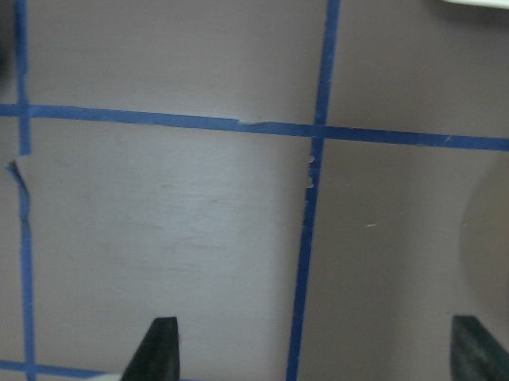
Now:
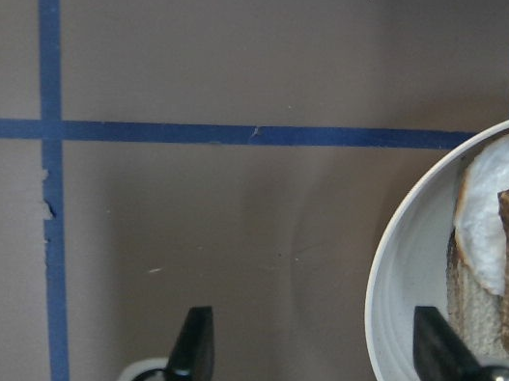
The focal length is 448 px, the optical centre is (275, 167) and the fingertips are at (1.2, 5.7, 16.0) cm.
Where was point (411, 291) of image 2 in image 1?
out of view
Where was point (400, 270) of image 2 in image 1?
out of view
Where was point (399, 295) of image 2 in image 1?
out of view
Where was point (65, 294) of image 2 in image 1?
[312, 235]
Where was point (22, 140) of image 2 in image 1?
[300, 137]
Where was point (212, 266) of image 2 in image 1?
[408, 226]
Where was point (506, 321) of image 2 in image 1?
out of view
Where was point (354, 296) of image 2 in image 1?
[502, 254]
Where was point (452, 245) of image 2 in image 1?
out of view
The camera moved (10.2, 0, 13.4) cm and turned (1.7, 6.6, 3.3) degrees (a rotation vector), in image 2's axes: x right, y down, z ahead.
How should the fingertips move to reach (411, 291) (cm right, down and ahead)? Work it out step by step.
In image 1: out of view, so can't triangulate
Estimated depth ≈ 24.6 cm
Right of the camera = (x - centre x) · depth / focal length = (411 - 275) · 24.6 / 448 = 7.5 cm
Down from the camera = (y - centre y) · depth / focal length = (291 - 167) · 24.6 / 448 = 6.8 cm
From the fingertips = (right, down, depth) - fingertips = (7.5, 6.8, 24.6) - (1.2, 5.7, 16.0) = (6.3, 1.1, 8.6) cm
Between the fingers? no
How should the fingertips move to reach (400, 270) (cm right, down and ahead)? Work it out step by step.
In image 1: out of view, so can't triangulate
Estimated depth ≈ 24.2 cm
Right of the camera = (x - centre x) · depth / focal length = (400 - 275) · 24.2 / 448 = 6.8 cm
Down from the camera = (y - centre y) · depth / focal length = (270 - 167) · 24.2 / 448 = 5.6 cm
From the fingertips = (right, down, depth) - fingertips = (6.8, 5.6, 24.2) - (1.2, 5.7, 16.0) = (5.6, -0.1, 8.2) cm
Between the fingers? no
